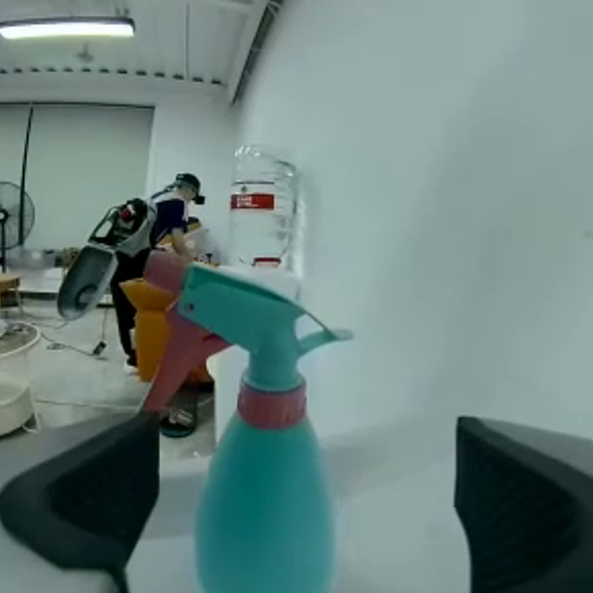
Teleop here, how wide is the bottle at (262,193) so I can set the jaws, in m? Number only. 0.232
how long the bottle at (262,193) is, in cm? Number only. 43.2
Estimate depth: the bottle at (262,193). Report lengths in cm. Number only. 106.4
